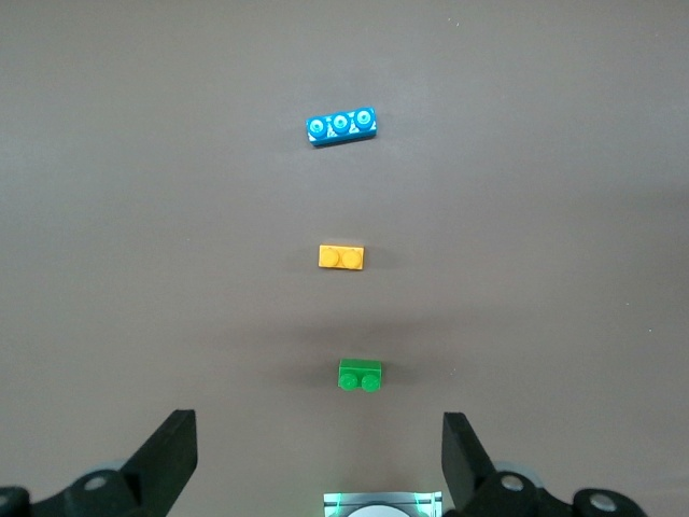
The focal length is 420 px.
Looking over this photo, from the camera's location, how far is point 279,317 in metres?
0.649

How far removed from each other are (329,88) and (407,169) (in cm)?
16.0

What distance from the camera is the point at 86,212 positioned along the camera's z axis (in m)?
0.635

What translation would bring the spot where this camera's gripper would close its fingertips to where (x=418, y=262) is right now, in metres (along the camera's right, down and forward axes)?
(0.116, -0.064, 0.464)

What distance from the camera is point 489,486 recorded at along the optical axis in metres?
0.110

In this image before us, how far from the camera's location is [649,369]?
64.1 centimetres

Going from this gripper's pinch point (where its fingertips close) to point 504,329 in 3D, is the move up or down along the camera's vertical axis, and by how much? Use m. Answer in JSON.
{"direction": "down", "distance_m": 0.039}

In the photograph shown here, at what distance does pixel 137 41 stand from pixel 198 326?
0.429 metres

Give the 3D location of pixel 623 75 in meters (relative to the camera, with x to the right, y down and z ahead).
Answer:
(0.387, -0.263, 0.580)

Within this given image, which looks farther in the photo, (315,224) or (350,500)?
(350,500)

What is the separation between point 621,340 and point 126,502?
719mm

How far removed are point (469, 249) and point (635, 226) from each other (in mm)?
245

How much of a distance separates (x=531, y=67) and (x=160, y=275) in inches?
24.61

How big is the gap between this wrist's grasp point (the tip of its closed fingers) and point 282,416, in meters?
0.550

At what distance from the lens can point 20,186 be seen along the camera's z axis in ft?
2.073

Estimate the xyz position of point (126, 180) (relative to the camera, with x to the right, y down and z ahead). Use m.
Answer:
(-0.334, -0.125, 0.625)

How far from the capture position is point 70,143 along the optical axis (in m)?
0.620

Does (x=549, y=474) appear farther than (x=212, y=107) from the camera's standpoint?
Yes

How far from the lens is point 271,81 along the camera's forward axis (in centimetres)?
59.7

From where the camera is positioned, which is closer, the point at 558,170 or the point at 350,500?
the point at 558,170

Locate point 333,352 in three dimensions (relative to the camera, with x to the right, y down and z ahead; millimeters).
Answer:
(-23, 140, 654)

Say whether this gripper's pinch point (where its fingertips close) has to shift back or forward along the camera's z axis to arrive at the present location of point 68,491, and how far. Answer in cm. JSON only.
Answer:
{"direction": "back", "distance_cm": 6.3}

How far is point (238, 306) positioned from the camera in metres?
0.648

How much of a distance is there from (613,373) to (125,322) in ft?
2.525

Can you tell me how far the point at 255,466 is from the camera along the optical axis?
0.689 m
